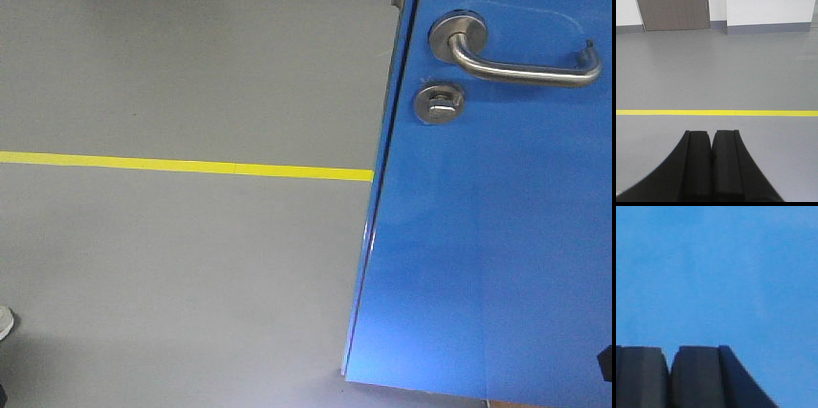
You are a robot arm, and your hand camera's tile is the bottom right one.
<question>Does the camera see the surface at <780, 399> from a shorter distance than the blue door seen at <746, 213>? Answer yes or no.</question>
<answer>no</answer>
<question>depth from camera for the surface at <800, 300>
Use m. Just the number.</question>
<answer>0.361</answer>
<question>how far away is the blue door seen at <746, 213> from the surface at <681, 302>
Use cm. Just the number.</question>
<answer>7.9</answer>
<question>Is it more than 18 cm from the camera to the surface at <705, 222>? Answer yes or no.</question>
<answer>yes</answer>
